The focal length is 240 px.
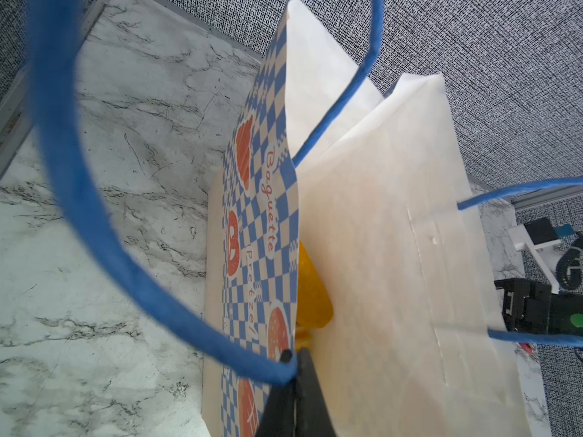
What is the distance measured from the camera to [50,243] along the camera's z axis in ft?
0.874

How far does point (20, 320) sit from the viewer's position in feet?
0.792

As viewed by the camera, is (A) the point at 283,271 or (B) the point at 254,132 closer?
(A) the point at 283,271

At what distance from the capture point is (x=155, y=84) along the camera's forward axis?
0.365m

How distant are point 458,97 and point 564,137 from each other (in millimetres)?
285

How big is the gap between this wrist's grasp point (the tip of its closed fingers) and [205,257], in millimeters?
268

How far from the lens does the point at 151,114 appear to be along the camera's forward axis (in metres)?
0.350

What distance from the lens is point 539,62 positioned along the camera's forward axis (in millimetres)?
449

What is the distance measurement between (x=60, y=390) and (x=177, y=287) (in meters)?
0.137

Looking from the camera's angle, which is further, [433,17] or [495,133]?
[495,133]

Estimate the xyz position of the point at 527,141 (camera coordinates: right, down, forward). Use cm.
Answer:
(57.4, -17.7, 60.1)

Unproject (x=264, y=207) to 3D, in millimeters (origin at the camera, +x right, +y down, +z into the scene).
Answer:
(-13, -5, 119)

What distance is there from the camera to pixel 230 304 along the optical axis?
0.549 feet

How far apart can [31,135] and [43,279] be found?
15.9cm

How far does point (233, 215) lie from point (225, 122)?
28.5 centimetres

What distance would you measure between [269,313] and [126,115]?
35.8 centimetres

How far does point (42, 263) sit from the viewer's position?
260mm

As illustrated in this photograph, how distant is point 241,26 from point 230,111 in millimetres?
166

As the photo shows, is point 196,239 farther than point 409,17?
No

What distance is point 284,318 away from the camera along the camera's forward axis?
94 mm

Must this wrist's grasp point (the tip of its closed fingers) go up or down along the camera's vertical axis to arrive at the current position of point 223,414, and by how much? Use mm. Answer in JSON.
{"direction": "down", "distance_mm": 93}

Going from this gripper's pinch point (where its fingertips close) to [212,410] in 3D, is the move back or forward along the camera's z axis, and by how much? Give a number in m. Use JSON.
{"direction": "forward", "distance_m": 0.158}

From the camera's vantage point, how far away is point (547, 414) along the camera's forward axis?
23.56 inches

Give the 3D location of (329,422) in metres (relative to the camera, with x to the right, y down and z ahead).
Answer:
(0.009, 0.048, 0.060)

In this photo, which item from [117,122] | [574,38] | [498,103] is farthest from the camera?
[498,103]

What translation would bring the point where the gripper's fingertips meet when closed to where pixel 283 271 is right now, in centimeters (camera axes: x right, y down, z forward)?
(-0.2, -3.2, 0.4)

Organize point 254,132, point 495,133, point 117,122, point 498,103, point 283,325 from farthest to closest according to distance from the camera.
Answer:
point 495,133
point 498,103
point 117,122
point 254,132
point 283,325
